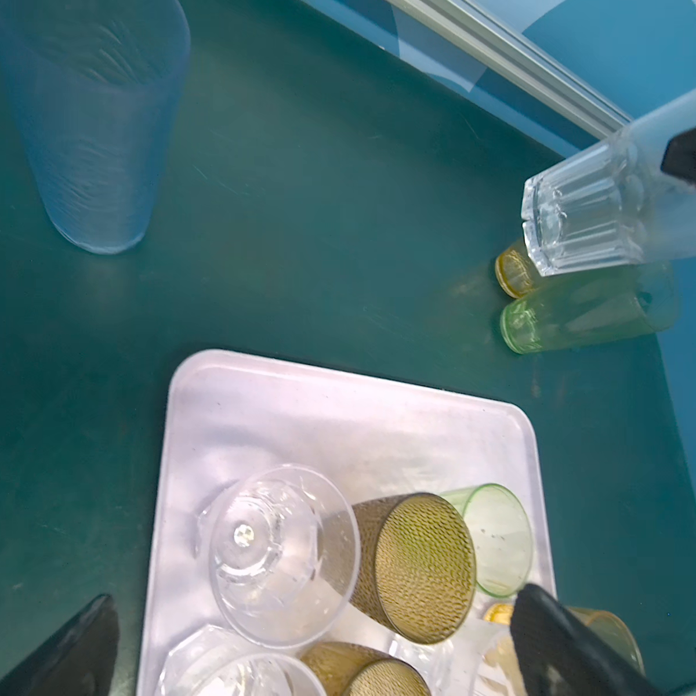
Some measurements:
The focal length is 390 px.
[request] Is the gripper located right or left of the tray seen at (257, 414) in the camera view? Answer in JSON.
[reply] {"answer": "right"}
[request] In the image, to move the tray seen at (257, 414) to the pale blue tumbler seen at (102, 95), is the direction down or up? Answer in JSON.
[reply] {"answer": "up"}
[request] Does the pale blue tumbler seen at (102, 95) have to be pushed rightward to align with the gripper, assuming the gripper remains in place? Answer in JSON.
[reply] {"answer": true}
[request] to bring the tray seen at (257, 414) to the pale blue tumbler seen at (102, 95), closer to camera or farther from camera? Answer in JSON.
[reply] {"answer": "closer"}
